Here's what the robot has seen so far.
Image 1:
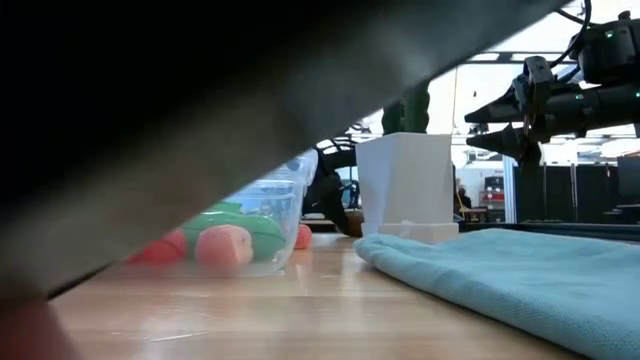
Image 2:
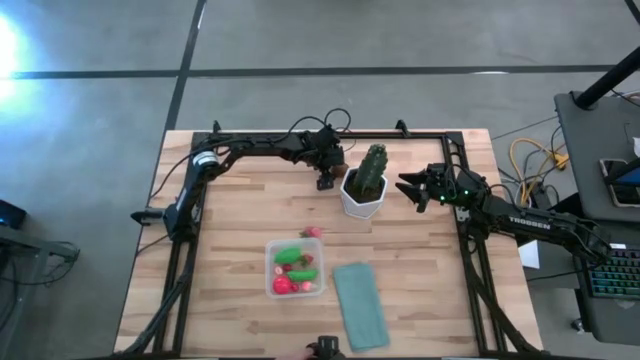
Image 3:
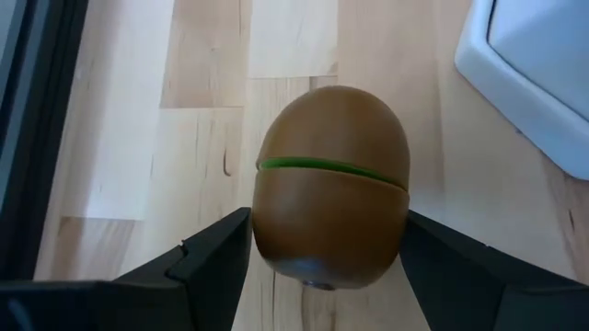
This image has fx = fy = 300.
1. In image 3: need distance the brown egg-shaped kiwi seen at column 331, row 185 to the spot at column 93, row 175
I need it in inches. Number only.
4.9
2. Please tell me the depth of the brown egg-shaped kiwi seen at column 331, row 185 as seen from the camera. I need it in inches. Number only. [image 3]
3.2
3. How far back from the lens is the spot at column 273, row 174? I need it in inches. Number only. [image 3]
3.5
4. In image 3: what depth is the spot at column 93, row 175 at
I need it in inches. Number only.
5.6
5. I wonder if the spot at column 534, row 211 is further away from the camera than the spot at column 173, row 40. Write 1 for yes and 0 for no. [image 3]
0
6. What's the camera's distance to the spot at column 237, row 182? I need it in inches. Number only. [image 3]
5.2
